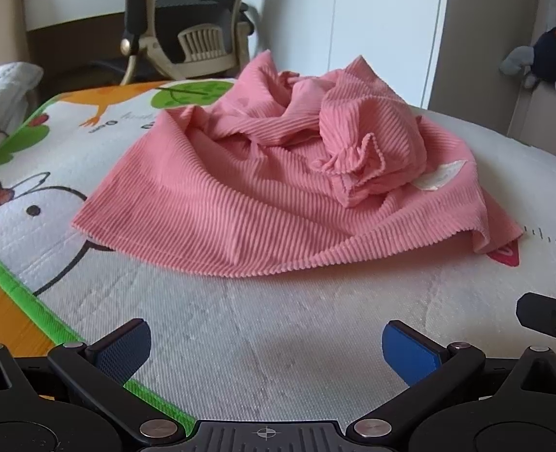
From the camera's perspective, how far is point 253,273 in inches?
8.52

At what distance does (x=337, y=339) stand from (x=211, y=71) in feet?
3.758

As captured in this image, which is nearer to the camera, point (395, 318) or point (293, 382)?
point (293, 382)

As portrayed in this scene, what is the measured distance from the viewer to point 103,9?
118.0 centimetres

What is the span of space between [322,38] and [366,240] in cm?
103.9

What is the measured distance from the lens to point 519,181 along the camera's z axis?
0.368m

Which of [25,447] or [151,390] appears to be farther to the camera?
[151,390]

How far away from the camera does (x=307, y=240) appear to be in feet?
0.759

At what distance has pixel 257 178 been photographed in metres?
0.288

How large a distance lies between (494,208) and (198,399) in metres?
0.285

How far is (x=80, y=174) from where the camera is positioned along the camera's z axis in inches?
12.50

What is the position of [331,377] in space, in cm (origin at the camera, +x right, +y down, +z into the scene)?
(2.7, 7.7, 17.3)

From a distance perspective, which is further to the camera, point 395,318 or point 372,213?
point 372,213

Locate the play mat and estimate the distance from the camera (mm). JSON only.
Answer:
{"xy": [264, 352], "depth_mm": 183}

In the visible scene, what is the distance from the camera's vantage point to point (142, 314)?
19.5 cm

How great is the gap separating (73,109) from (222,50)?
31.41 inches

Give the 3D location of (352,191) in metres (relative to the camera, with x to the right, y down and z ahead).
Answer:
(0.055, -0.026, 0.265)

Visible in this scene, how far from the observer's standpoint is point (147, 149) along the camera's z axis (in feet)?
0.979
